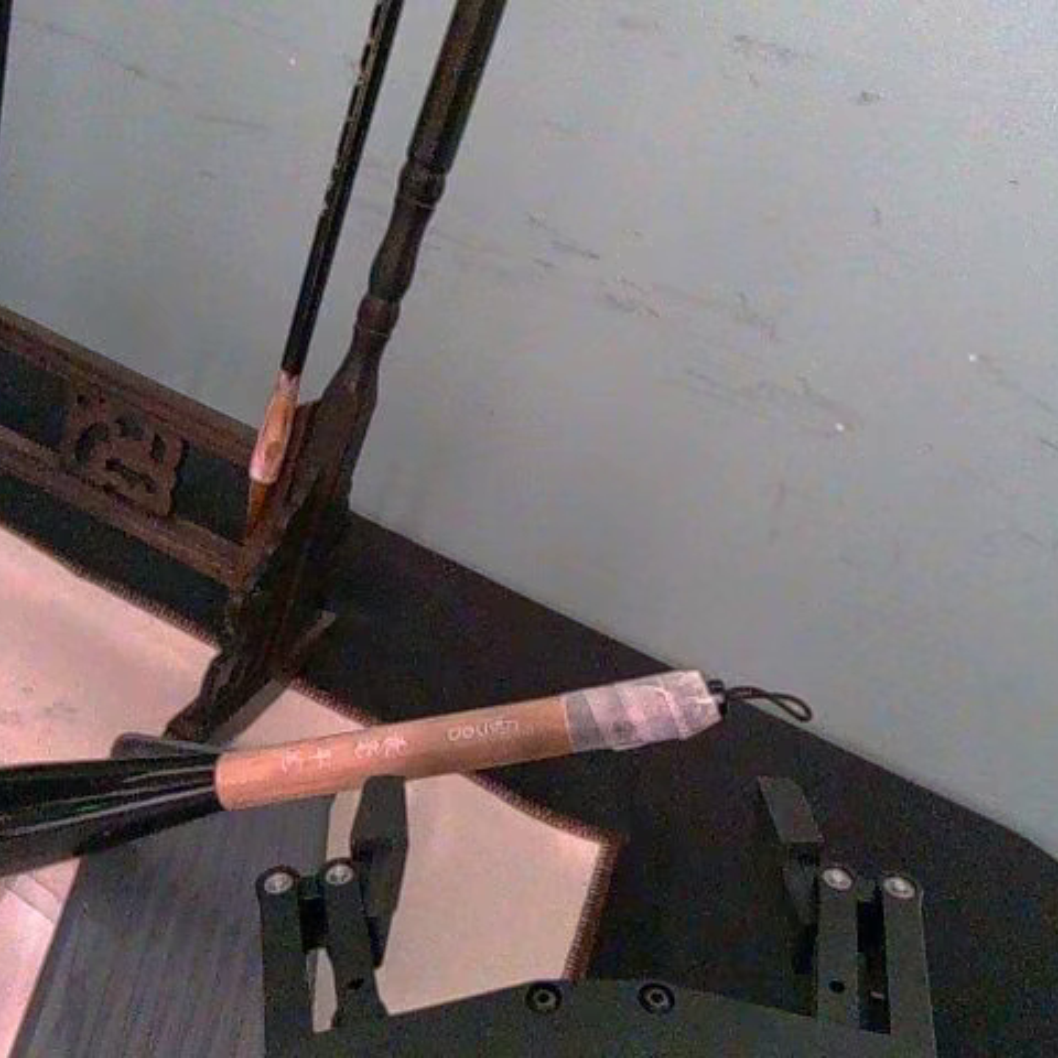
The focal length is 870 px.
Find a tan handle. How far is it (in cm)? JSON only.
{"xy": [662, 706], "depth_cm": 18.9}
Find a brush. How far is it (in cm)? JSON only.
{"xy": [9, 821], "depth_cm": 19.5}
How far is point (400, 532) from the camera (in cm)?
49.4
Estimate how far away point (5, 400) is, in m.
0.33
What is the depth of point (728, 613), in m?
0.46
